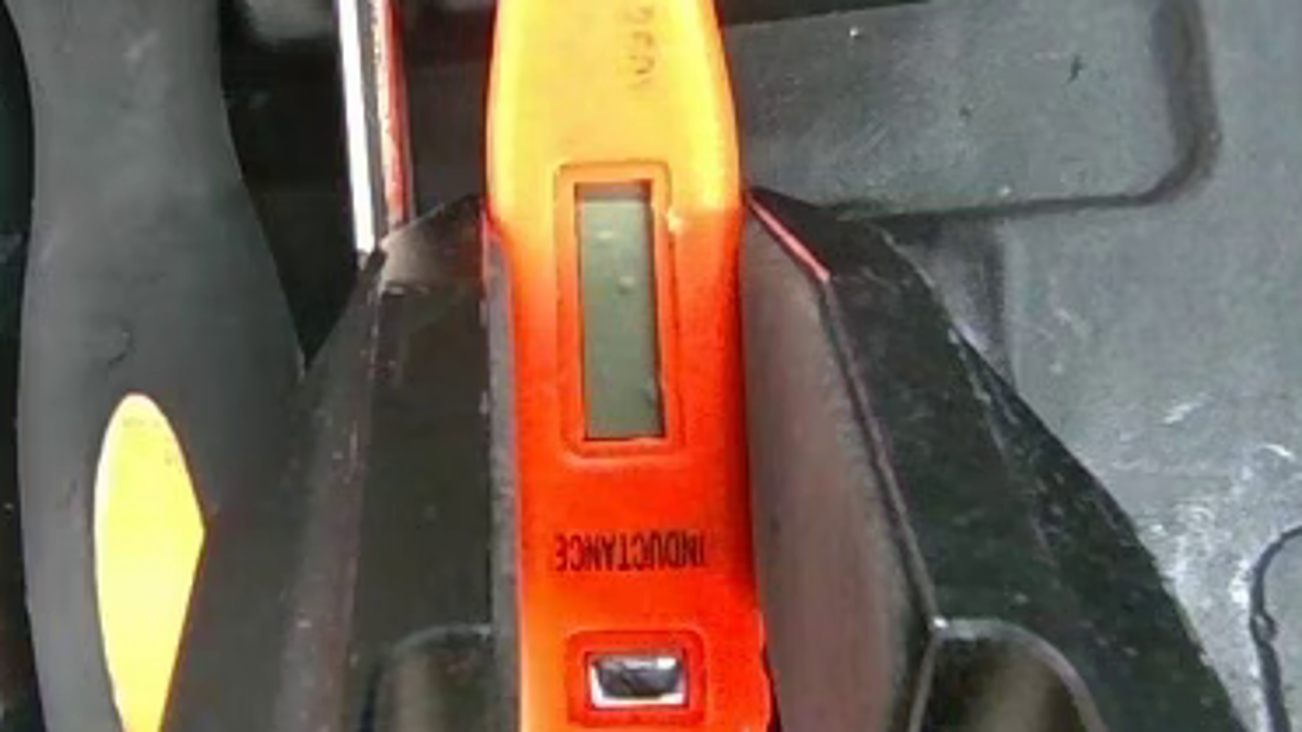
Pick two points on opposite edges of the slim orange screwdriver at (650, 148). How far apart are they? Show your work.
Actual size ~ 1.7 cm
Edges: (489, 154), (737, 145)
Size in the image = sqrt((737 - 489)**2 + (154 - 145)**2) = 248 px
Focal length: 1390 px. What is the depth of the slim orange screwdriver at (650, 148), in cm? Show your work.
Depth = focal length * actual size / size in the image = 1390 * 1.7 / 248 = 9.5 cm
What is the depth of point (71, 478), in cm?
10.4
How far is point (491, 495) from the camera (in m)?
0.067
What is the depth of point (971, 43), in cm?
10.8
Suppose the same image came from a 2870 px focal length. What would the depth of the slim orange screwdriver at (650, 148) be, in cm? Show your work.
Depth = focal length * actual size / size in the image = 2870 * 1.7 / 248 = 19.7 cm
